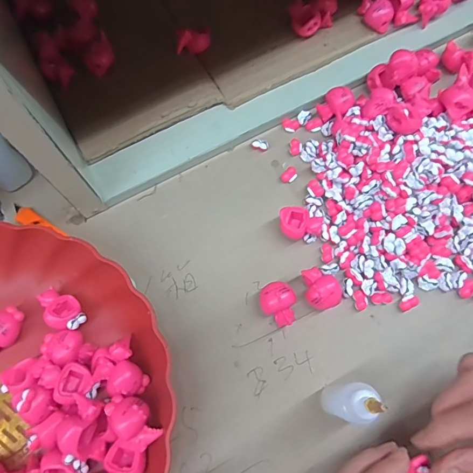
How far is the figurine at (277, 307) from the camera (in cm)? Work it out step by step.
Endpoints: (279, 281), (279, 328)
Physical size ≈ 3.4 cm
Size in pixels = 328 − 281 = 47 px
Focal length ≈ 410 px
Depth = focal length × physical size / size in pixels = 410 × 3.4 / 47 = 29.7 cm
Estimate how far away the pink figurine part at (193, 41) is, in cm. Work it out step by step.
Endpoints: (176, 41), (211, 41)
Physical size ≈ 3.1 cm
Size in pixels = 211 − 176 = 35 px
Depth = focal length × physical size / size in pixels = 410 × 3.1 / 35 = 36.3 cm
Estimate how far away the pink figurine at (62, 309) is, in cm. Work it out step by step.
Endpoints: (42, 316), (86, 316)
Physical size ≈ 3.2 cm
Size in pixels = 86 − 42 = 44 px
Depth = focal length × physical size / size in pixels = 410 × 3.2 / 44 = 29.8 cm
